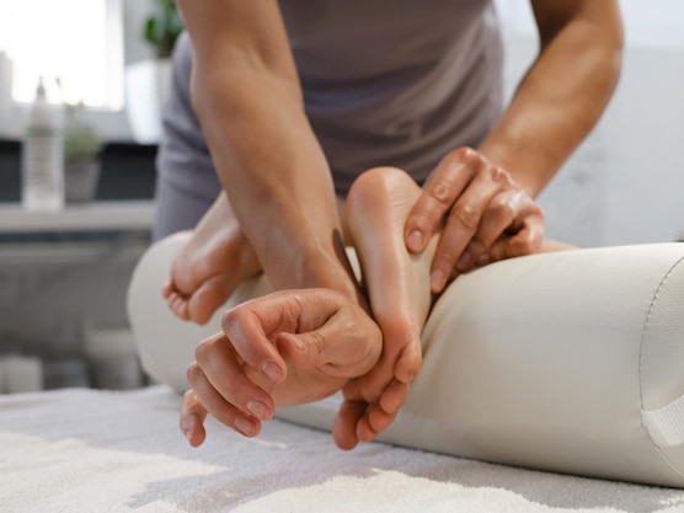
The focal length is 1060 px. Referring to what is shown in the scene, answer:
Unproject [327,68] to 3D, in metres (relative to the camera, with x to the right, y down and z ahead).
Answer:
(-0.02, -0.26, 1.44)

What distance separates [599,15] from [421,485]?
0.69 meters

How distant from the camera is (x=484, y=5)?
1.42 m

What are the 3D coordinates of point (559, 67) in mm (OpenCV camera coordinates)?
(248, -216, 1207)

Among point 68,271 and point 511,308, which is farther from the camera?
point 68,271

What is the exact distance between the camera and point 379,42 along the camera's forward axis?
1.39m

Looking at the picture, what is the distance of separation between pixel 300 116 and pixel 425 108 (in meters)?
0.44

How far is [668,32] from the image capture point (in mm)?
2306

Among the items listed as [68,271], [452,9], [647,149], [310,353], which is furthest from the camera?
[68,271]

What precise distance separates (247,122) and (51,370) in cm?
179

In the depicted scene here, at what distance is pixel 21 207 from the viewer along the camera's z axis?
2479mm

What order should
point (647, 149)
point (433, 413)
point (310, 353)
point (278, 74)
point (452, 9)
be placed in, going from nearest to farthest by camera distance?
point (310, 353) < point (433, 413) < point (278, 74) < point (452, 9) < point (647, 149)

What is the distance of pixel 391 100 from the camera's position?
145 cm

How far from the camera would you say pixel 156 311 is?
136 centimetres

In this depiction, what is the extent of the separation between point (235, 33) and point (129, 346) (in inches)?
63.4

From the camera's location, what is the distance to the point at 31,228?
93.1 inches

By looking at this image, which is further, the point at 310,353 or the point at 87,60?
the point at 87,60

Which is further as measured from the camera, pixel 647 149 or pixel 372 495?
pixel 647 149

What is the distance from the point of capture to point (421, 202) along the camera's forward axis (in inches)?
38.7

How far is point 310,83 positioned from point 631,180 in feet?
3.61

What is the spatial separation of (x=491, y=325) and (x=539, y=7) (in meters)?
0.59

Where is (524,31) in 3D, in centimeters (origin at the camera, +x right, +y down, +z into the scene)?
(42, -51, 240)

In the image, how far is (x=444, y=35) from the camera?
1418mm
